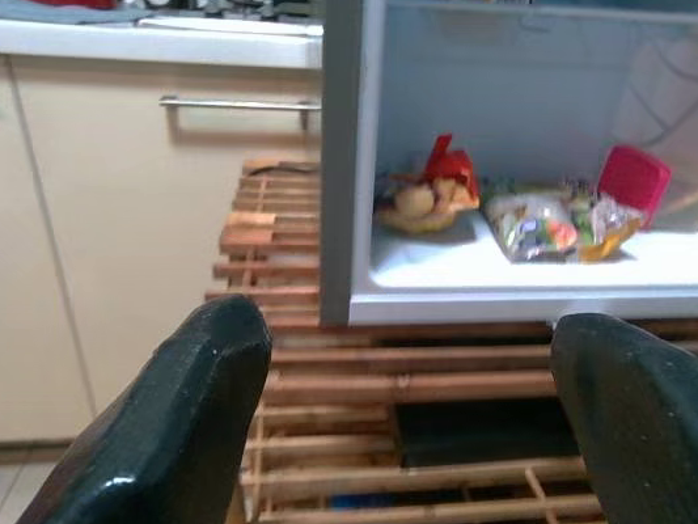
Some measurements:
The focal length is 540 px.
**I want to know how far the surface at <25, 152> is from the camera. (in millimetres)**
737 millimetres from the camera.

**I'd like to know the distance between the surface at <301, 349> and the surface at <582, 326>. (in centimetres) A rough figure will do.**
About 31 centimetres, straight-line.

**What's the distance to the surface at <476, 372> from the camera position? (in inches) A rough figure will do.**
Roughly 15 inches.

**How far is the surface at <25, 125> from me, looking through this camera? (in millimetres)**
About 721 millimetres from the camera.

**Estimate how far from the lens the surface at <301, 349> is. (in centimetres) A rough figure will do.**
39 centimetres or so.

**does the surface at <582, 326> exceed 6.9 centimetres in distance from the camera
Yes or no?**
yes

